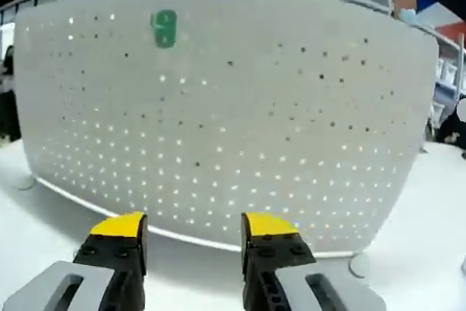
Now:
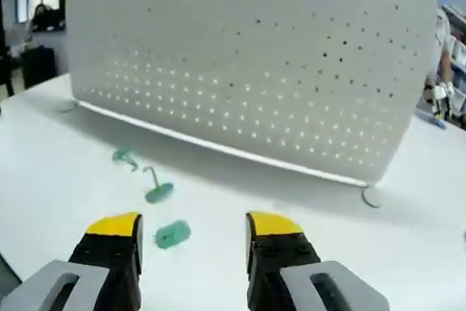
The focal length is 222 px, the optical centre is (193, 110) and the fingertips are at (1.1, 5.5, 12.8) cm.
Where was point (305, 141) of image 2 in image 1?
[289, 216]
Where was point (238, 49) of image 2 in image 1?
[203, 123]
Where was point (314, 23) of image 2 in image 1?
[290, 85]
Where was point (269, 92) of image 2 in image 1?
[244, 170]
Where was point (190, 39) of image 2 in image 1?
[146, 116]
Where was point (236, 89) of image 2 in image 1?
[203, 168]
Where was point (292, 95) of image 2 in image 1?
[271, 171]
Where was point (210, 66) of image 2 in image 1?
[172, 143]
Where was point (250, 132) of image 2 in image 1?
[223, 213]
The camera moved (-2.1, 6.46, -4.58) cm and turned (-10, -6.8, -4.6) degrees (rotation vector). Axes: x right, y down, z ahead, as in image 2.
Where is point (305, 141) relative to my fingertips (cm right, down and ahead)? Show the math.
Same point in image 1: (289, 216)
Lens distortion: too large to triangulate
Depth by eye ≈ 32.6 cm
Right of the camera ≈ 18.3 cm
Down from the camera ≈ 5.0 cm
Offset = (right, down, depth) - fingertips = (18.3, 5.0, 32.6) - (1.1, 5.5, 12.8) = (17.2, -0.5, 19.8) cm
Is that point where the fingertips would close? no
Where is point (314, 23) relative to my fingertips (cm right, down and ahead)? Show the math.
Same point in image 1: (290, 85)
Lens distortion: too large to triangulate
Depth by eye ≈ 25.3 cm
Right of the camera ≈ 16.5 cm
Down from the camera ≈ -12.0 cm
Offset = (right, down, depth) - fingertips = (16.5, -12.0, 25.3) - (1.1, 5.5, 12.8) = (15.4, -17.5, 12.5) cm
Is that point where the fingertips would close? no
